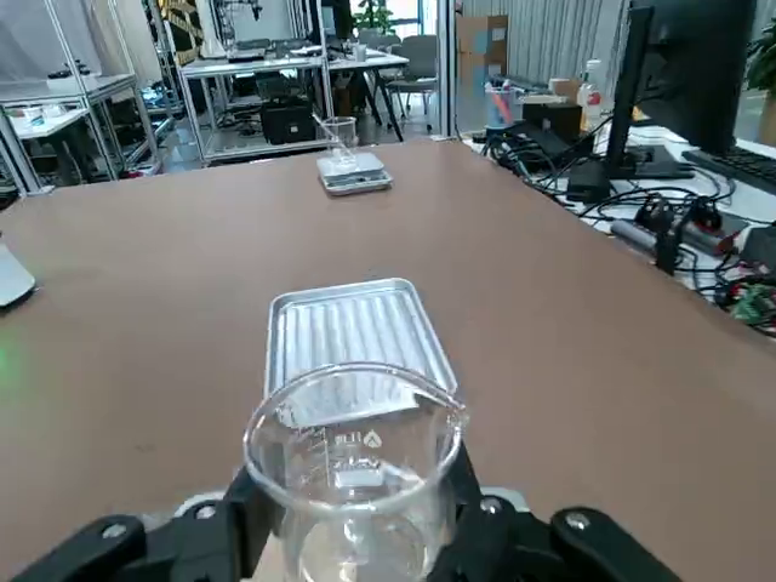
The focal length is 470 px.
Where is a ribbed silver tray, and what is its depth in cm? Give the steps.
Location: (372, 320)
Opposite edges: (269, 337), (436, 335)
Size in pixels = √((436 - 269)² + (337 - 335)²) = 167 px
Actual size ≈ 20.6 cm
Distance from the camera = focal length × actual size / size in pixels = 470 × 20.6 / 167 = 58.0 cm
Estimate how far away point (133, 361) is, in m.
0.573
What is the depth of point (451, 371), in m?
0.501
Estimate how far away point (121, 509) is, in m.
0.397
